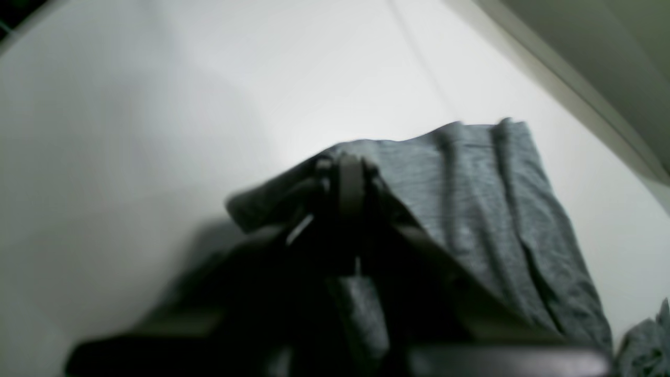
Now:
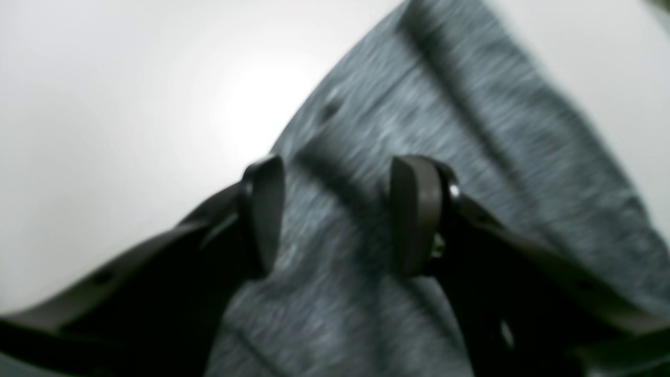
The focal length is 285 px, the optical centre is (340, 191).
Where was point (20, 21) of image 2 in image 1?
[345, 141]
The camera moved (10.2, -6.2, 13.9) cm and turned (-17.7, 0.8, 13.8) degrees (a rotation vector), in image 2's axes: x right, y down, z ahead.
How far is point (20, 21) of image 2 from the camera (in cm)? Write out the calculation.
In image 1: (345, 141)
Lens distortion: too large to triangulate
Depth ~ 10.4 cm
